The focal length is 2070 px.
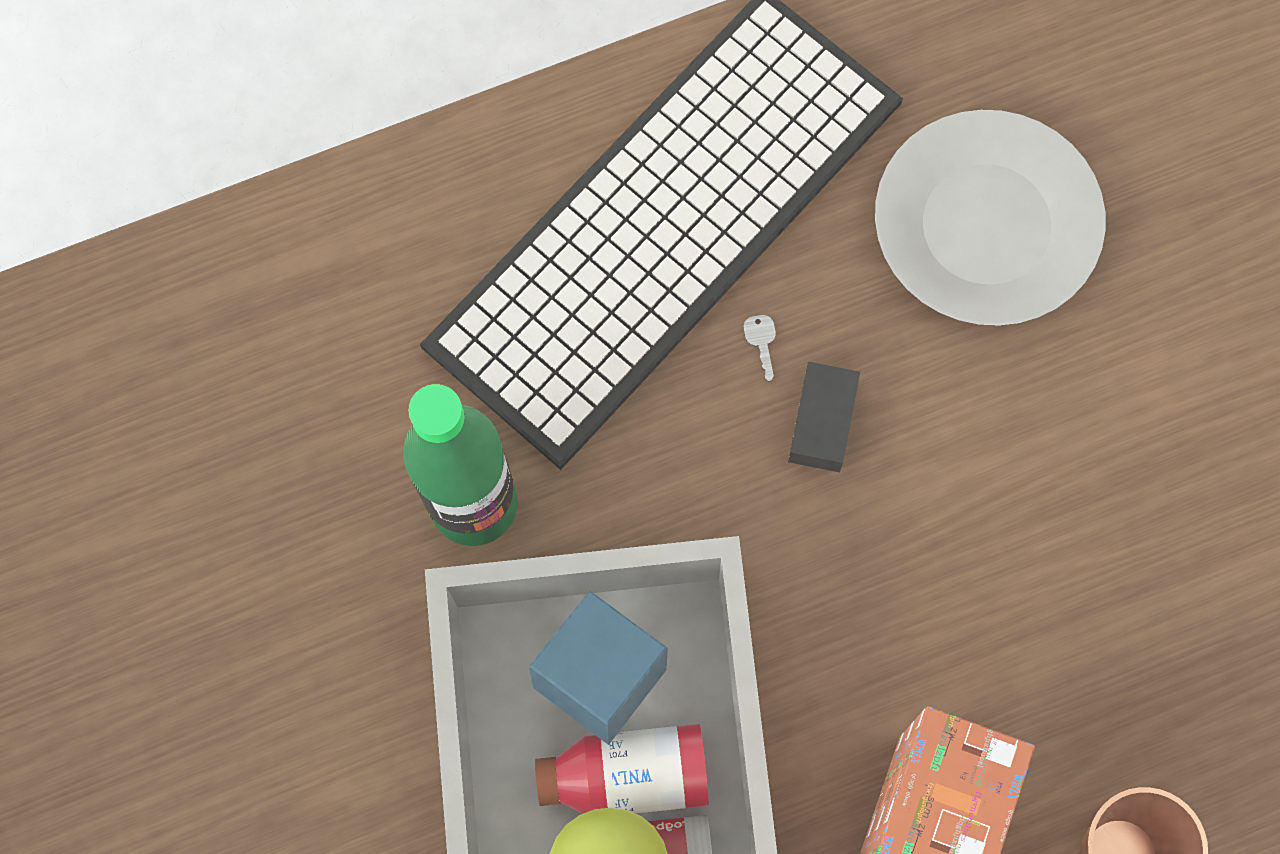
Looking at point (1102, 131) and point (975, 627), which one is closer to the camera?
point (975, 627)

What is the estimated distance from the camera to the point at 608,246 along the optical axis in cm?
142.4

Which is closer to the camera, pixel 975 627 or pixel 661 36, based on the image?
pixel 975 627

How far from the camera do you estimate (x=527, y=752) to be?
1.35 metres

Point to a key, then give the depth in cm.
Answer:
(761, 339), 141.8 cm

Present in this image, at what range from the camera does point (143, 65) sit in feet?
7.79

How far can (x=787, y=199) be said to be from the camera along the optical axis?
4.693 feet

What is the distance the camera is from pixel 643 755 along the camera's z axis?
129.5cm

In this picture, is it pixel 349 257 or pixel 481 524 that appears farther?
pixel 349 257

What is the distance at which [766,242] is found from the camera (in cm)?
142.7

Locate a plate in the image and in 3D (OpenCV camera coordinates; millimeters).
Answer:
[990, 217], at (244, -146, 1438)

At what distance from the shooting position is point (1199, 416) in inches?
55.20

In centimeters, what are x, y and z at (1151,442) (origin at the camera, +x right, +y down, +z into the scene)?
(34.6, 1.0, 139.8)

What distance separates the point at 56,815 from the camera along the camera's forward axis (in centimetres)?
134.4

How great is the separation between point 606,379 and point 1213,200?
0.44m

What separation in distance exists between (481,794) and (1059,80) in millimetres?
642

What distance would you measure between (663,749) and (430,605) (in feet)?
0.56

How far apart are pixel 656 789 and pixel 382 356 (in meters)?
0.36

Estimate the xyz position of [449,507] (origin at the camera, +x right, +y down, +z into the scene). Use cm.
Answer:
(-11.8, 5.0, 127.7)
